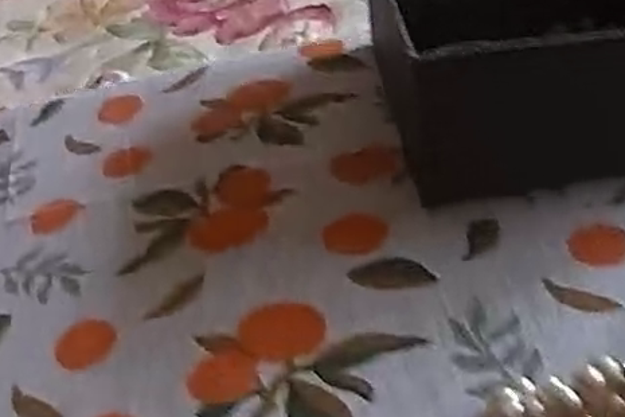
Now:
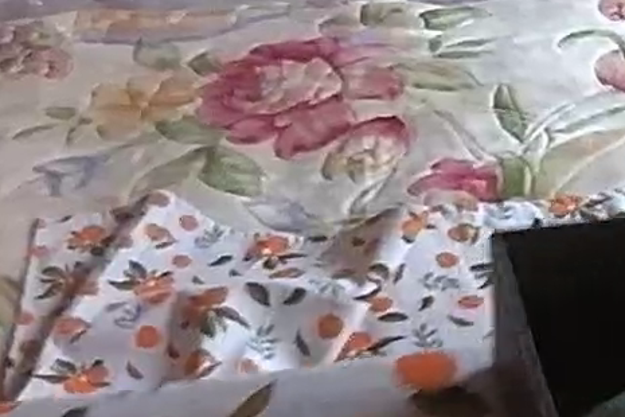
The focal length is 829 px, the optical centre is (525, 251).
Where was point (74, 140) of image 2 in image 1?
[33, 46]
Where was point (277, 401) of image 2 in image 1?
[209, 76]
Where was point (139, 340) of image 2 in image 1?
hidden
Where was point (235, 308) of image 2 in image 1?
hidden
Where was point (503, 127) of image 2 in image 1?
hidden
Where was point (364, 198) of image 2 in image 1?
hidden
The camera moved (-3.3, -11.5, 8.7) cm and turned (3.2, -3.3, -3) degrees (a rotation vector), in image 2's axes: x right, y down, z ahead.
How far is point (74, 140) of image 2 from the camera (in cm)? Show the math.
In image 1: (33, 46)
Lens distortion: too large to triangulate
Depth by eye ≈ 89.9 cm
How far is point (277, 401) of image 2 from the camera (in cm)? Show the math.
In image 1: (209, 76)
Lens distortion: too large to triangulate
Depth by eye ≈ 26.6 cm
